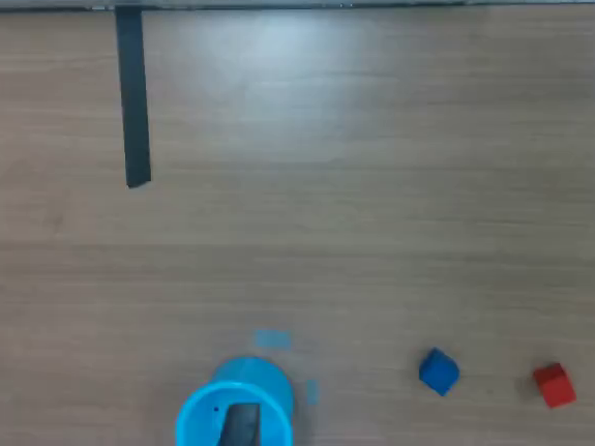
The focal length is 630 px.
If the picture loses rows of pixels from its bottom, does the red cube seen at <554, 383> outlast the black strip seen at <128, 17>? no
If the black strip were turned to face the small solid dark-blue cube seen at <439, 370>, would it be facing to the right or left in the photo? right
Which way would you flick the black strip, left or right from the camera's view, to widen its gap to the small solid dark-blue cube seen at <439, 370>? left
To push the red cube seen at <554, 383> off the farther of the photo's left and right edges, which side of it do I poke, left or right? right
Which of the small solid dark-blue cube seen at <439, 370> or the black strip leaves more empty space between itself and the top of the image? the small solid dark-blue cube
